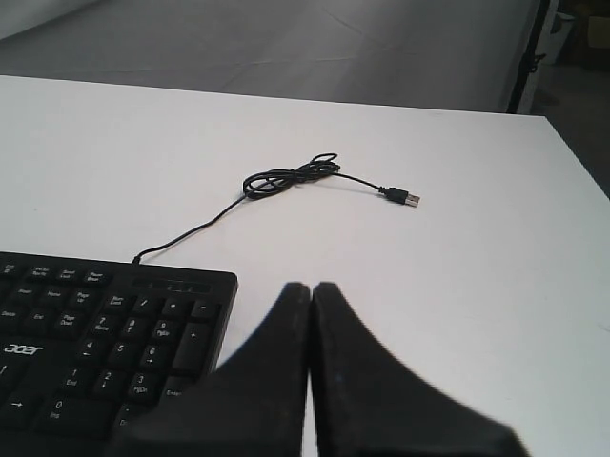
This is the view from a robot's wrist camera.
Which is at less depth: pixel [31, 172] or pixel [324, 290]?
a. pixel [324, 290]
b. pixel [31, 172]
a
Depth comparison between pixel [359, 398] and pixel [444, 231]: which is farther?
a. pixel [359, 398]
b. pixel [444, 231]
b
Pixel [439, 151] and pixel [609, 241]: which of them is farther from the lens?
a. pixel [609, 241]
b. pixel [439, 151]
b
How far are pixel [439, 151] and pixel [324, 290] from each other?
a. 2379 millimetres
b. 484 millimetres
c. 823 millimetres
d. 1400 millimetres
b
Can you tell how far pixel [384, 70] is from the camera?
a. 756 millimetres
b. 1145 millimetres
b
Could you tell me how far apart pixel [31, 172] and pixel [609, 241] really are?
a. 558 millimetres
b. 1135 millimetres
a
